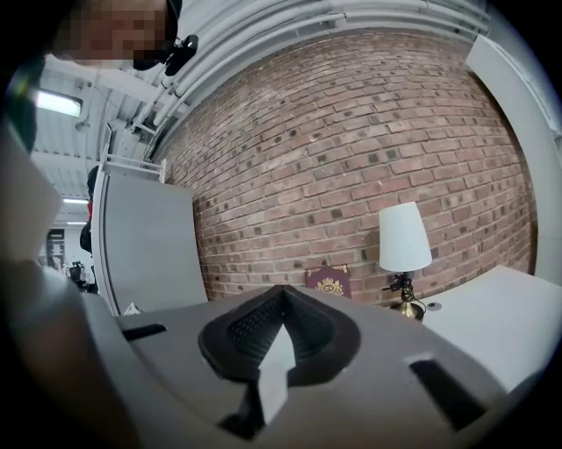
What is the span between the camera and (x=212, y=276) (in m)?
0.768

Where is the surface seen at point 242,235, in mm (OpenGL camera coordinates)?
(-205, -74, -664)

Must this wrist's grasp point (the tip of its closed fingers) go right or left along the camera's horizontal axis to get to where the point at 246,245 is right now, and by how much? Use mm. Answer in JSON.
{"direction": "left", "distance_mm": 178}

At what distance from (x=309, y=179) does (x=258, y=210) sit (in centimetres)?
27.4

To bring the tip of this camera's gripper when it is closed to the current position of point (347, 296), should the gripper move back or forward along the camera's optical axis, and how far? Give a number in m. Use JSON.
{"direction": "forward", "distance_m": 0.275}

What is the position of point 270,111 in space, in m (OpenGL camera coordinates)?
(-0.064, 0.602, -0.606)

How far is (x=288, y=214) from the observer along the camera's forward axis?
1.851 feet

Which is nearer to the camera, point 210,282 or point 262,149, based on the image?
point 262,149

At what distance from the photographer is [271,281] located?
59.5 cm

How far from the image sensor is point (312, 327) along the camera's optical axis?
0.224ft

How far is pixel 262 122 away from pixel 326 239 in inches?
27.26

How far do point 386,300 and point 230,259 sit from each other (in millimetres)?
771

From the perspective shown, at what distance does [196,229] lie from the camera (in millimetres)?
838

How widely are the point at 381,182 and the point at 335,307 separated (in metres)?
0.522

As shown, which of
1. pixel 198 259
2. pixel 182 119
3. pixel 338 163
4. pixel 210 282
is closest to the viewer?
pixel 338 163

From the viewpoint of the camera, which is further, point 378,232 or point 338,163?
point 338,163

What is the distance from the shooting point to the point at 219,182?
74.0cm

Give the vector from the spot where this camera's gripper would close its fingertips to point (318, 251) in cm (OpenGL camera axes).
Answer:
(15.0, -6.7, -40.6)

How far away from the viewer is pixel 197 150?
0.873 m

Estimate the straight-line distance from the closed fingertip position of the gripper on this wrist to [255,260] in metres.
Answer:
0.561

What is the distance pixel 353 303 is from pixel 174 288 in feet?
2.765

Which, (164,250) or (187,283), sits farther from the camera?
(187,283)

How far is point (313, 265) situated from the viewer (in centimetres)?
51.8

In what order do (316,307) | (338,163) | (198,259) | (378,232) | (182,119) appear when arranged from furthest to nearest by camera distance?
1. (182,119)
2. (198,259)
3. (338,163)
4. (378,232)
5. (316,307)

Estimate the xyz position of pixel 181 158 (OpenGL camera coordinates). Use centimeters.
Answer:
(-93.9, 58.5, -98.6)

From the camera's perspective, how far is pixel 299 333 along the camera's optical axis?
0.080m

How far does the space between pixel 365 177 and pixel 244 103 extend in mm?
869
